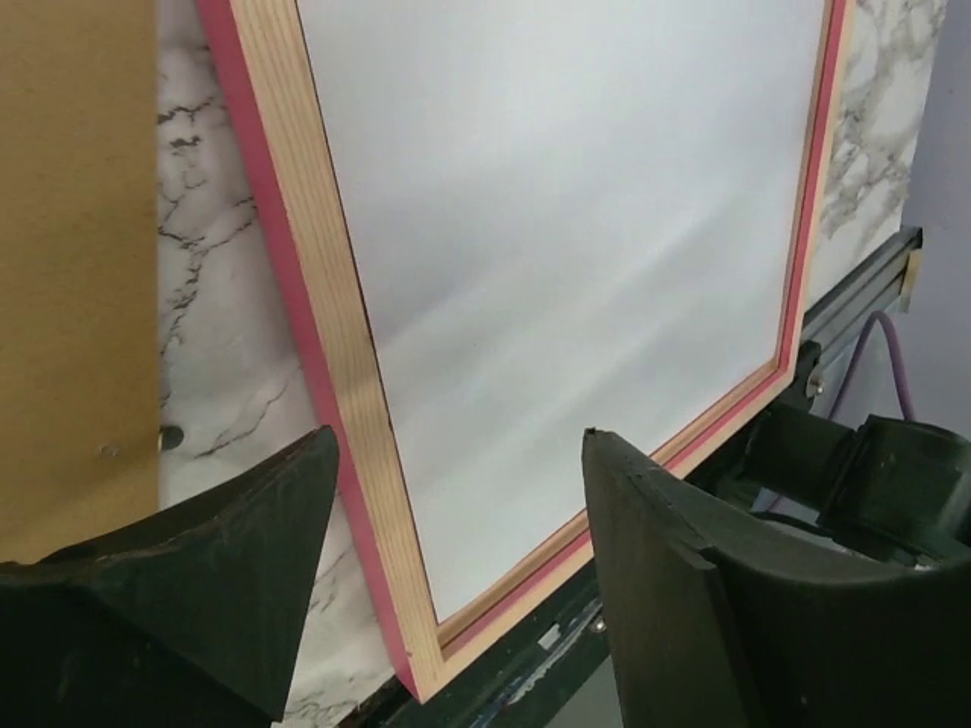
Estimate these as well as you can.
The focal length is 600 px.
end effector tip to the brown backing board at pixel [79, 355] distance	96 millimetres
